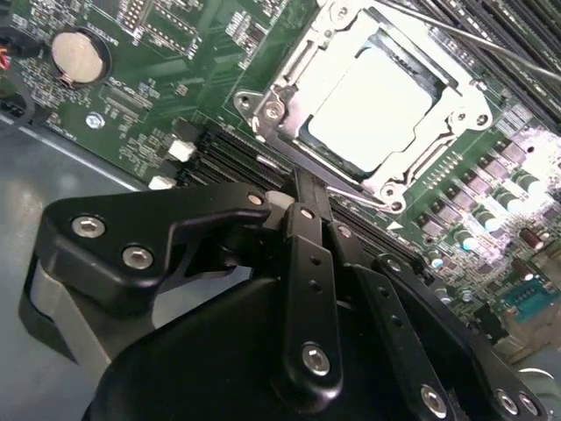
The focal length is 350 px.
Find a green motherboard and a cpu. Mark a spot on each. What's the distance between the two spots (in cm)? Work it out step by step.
Green motherboard: pixel (184, 61), depth ≈ 15.0 cm
Cpu: pixel (372, 100), depth ≈ 15.0 cm
Gap across the image ≈ 8.3 cm
Depth gap = 15.0 - 15.0 = 0.0 cm
Total distance = √(gap across the image² + depth gap²) = √(8.3² + 0.0²) = 8.3 cm
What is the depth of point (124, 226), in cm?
7.7
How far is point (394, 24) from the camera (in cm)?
14.0
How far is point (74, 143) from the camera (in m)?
0.169
